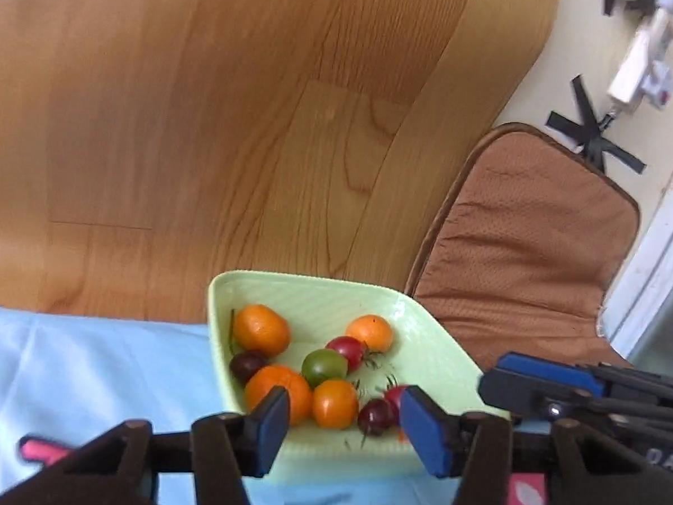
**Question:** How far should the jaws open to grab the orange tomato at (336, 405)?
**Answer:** 28mm.

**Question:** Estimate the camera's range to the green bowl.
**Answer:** 331mm.

